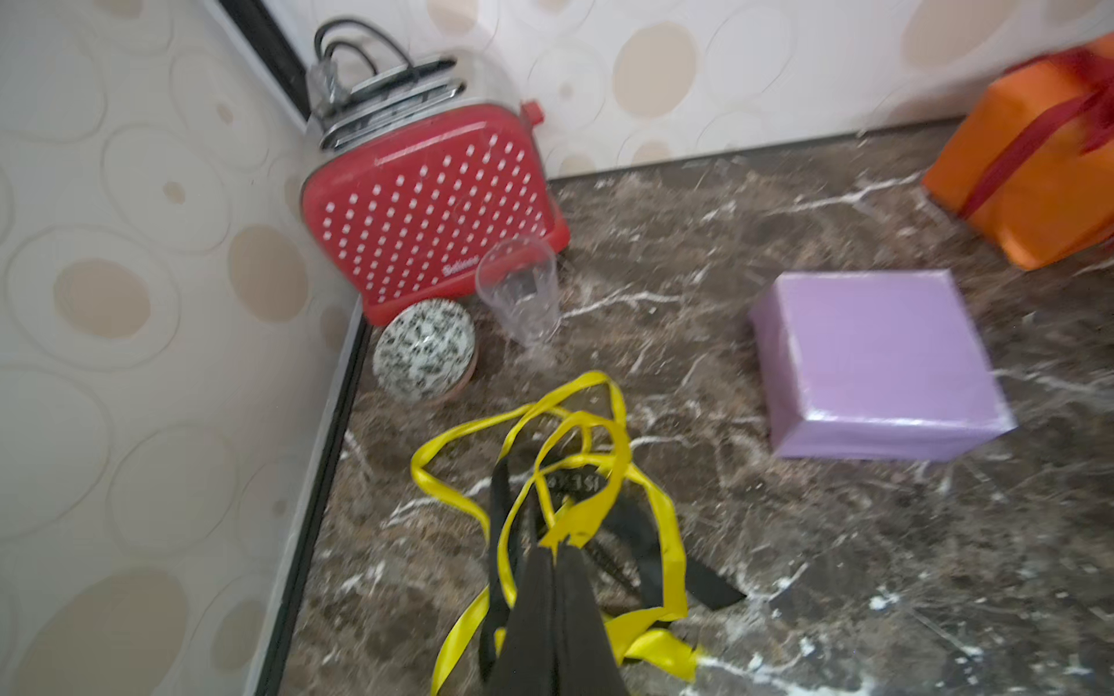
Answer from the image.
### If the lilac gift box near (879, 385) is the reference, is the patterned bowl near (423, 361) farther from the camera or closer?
farther

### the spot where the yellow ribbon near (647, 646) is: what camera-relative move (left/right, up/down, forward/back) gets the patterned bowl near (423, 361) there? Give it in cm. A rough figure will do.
right by 22cm / down by 20cm / back by 16cm

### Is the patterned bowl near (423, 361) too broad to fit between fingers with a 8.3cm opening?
yes

